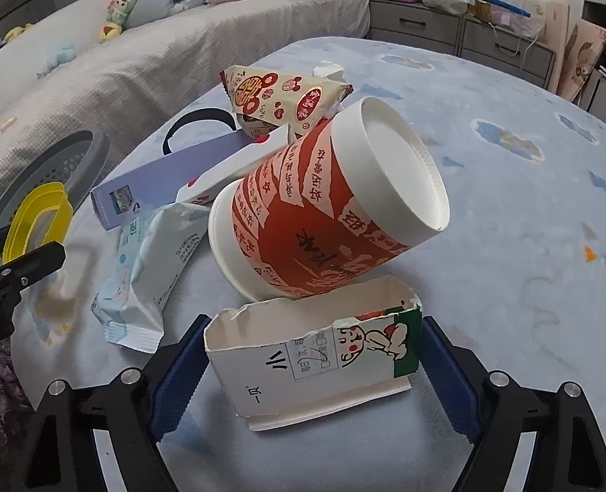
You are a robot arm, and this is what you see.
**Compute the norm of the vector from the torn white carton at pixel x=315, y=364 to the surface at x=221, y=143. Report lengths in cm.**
13.9 cm

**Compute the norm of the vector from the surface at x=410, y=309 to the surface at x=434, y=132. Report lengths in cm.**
20.7 cm

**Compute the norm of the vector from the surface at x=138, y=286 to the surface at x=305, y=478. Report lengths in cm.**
11.5 cm

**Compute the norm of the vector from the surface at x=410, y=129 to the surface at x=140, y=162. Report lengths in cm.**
25.3 cm

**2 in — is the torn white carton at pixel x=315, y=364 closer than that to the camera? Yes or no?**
no

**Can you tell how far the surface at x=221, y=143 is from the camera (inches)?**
6.6 in

